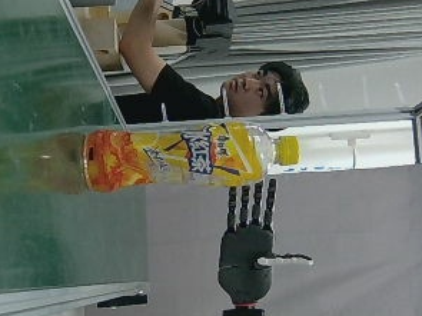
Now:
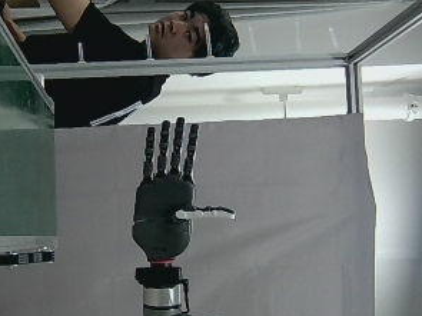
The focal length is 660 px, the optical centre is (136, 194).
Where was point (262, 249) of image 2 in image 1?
[338, 293]
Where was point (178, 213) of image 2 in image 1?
[259, 260]
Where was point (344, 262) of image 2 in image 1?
[417, 305]
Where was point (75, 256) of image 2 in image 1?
[164, 299]
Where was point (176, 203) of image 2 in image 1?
[258, 251]
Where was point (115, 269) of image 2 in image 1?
[198, 311]
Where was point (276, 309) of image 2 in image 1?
out of view
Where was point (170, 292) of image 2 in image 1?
out of view
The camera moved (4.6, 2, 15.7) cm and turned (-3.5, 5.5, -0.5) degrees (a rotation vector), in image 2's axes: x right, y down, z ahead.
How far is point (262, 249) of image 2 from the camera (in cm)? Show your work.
In image 1: (338, 293)
Lens distortion: small
With the camera's turn undone = (338, 293) rotated by (3.5, -5.5, 0.5) degrees = (269, 252)
Shift in x = 269 - 262 = 7 px, too small to triangulate
Depth ~ 162.8 cm
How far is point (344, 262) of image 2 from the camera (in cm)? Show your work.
In image 1: (417, 305)
Lens distortion: small
With the camera's turn undone = (417, 305) rotated by (3.5, -5.5, 0.5) degrees = (342, 263)
Shift in x = 342 - 344 = -2 px, too small to triangulate
Depth ~ 162.3 cm
